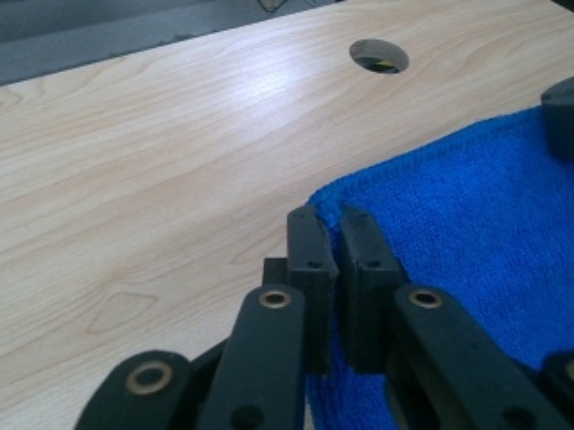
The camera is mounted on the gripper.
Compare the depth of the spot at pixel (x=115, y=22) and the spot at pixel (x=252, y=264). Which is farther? the spot at pixel (x=115, y=22)
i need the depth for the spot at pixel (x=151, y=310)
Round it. about 17 centimetres
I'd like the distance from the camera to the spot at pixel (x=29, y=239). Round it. about 19 centimetres
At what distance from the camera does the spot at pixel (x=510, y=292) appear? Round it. about 13 centimetres
